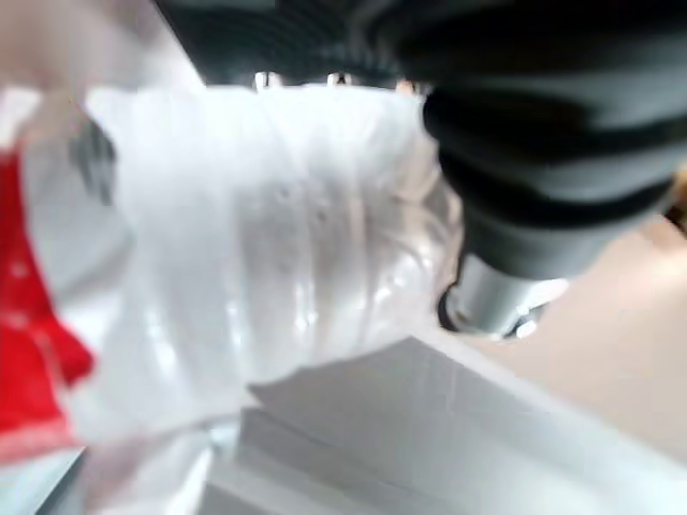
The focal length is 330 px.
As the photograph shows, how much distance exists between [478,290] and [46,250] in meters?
0.133

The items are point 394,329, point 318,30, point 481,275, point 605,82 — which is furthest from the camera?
point 394,329

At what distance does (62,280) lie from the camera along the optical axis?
106mm

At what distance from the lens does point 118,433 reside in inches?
5.27

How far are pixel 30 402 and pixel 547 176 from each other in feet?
0.557

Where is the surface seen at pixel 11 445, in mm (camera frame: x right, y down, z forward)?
(-121, 61, 118)

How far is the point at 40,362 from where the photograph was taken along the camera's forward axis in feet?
0.366

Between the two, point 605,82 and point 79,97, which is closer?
point 605,82

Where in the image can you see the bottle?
(280, 247)

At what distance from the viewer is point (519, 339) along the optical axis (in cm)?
27.0

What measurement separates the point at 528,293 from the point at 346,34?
7.3cm

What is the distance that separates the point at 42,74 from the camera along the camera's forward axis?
169 millimetres

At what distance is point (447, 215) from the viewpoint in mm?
140

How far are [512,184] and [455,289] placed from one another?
51 millimetres

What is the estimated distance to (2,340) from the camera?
110 millimetres

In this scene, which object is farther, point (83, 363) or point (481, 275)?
point (83, 363)

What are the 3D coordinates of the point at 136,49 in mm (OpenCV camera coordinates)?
(-112, -120, 177)

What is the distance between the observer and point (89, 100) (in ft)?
0.421
